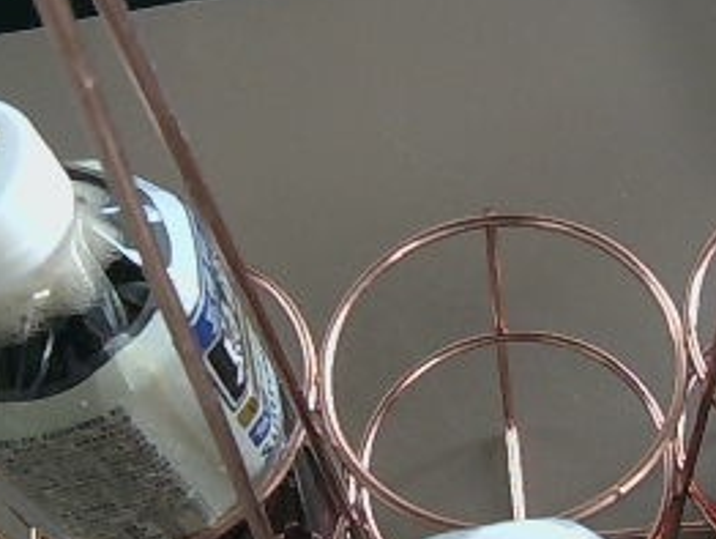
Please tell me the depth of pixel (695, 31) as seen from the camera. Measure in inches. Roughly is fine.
20 in
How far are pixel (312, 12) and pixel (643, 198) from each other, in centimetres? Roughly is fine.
17 cm
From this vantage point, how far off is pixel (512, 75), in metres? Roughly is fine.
0.51 m
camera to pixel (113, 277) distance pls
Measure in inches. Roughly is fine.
9 in
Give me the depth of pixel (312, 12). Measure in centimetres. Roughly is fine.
54 cm
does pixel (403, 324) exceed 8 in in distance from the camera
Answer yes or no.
yes
